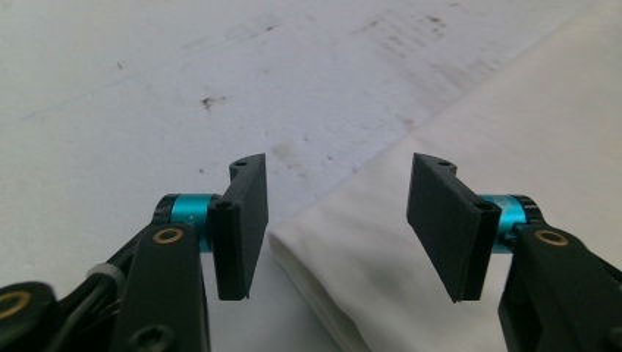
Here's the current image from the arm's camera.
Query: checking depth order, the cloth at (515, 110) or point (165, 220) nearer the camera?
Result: point (165, 220)
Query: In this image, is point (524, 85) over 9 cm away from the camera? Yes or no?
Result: Yes
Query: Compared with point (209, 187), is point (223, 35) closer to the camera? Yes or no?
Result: No
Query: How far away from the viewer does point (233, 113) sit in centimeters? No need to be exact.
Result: 17
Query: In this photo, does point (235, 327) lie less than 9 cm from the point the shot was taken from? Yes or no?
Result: No
